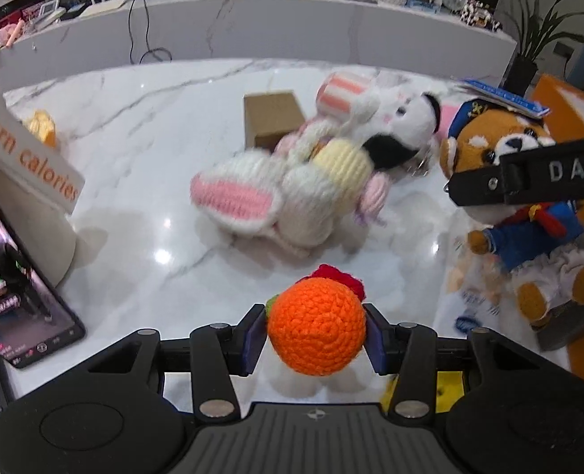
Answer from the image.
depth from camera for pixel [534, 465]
34 mm
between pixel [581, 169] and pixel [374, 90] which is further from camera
Pixel [374, 90]
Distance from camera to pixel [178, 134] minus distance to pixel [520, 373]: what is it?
252 mm
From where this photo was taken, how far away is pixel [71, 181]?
171 mm
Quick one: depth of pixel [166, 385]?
180 mm
